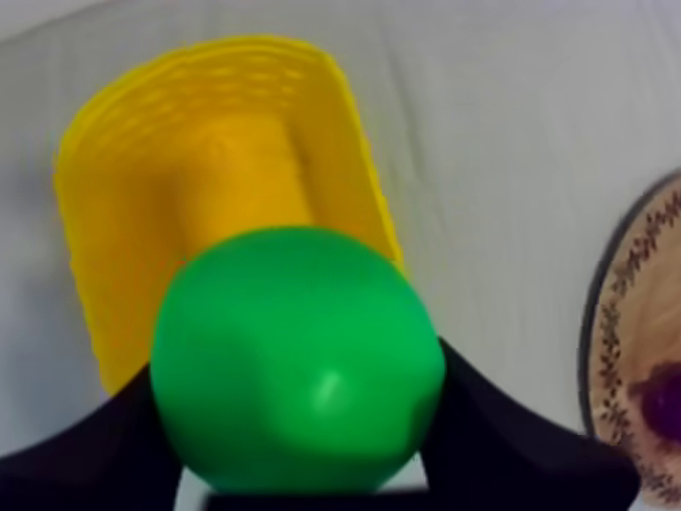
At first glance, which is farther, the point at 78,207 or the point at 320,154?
the point at 320,154

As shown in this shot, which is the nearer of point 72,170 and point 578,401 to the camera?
point 72,170

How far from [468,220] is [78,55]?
0.375 m

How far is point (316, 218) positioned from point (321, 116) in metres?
0.091

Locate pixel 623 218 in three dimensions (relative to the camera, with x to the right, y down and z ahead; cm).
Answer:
(24.9, -3.3, 41.4)

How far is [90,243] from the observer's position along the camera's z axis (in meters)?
0.311

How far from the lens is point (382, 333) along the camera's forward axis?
10.1 cm

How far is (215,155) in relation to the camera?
0.403 metres

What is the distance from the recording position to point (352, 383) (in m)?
0.096

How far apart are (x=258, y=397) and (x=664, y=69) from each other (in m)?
0.510

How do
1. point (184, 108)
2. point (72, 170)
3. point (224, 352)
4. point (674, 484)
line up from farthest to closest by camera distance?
1. point (674, 484)
2. point (184, 108)
3. point (72, 170)
4. point (224, 352)

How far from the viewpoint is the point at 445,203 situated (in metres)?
0.415

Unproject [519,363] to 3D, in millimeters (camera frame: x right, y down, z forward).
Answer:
(149, 88, 410)

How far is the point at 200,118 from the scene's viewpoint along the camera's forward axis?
1.252 feet

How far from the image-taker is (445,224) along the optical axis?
0.414m

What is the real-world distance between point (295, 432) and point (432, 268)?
0.331m

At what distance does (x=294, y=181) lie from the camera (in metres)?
0.411

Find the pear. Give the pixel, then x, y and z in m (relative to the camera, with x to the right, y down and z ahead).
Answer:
[298, 360], at (-0.007, 0.019, 0.094)
